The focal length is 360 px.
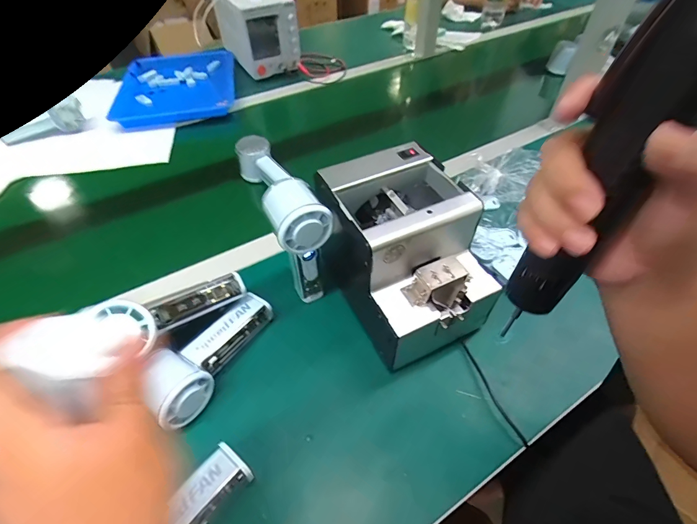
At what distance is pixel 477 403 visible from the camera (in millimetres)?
365

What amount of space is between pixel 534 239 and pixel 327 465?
0.888 feet

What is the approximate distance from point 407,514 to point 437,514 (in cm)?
2.6

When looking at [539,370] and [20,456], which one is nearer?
[20,456]

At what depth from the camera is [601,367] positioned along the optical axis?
0.377 meters

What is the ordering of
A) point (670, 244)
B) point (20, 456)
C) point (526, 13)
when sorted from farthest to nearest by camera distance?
point (526, 13) > point (670, 244) > point (20, 456)

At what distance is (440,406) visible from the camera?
366 mm

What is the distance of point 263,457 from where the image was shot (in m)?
0.334

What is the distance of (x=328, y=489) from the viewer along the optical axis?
0.325 metres

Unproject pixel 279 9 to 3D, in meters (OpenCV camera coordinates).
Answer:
(-0.139, -0.513, 0.729)

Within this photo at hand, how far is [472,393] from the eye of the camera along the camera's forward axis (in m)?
0.370

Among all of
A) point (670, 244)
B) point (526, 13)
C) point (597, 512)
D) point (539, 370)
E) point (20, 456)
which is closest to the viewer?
point (20, 456)

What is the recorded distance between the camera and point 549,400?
36.7cm

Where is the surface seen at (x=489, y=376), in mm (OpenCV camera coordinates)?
(149, 121, 380)

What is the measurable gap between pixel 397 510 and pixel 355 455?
0.056m

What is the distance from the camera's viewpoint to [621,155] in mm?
201

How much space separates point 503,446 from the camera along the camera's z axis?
0.338m

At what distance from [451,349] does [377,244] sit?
165 millimetres

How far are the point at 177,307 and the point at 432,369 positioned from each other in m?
0.272

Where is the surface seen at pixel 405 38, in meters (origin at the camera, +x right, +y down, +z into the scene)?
(0.144, -0.567, 0.914)

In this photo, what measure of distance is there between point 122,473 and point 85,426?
0.082 feet

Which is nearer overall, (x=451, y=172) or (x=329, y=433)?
(x=329, y=433)

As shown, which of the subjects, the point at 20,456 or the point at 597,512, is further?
the point at 597,512
